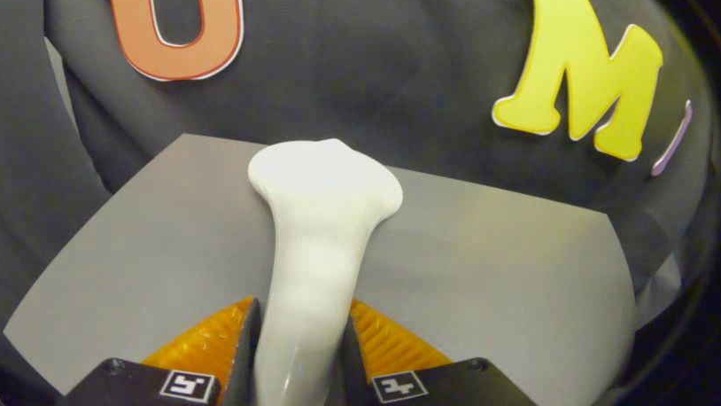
What's the z-distance of the surface at <155, 180> from the camera?
18.5 centimeters.
Nearer to camera: the surface at <240, 132>, or the surface at <443, 78>?
The surface at <443, 78>.
Compare the surface at <480, 129> with the surface at <222, 263>: which one is closer to the camera?
The surface at <222, 263>.
How far back from the lens is the surface at <198, 192>?
18.1 centimeters.
Tell me how far into the scene the surface at <432, 191> sits, measured from the camera.
22.7 centimeters.
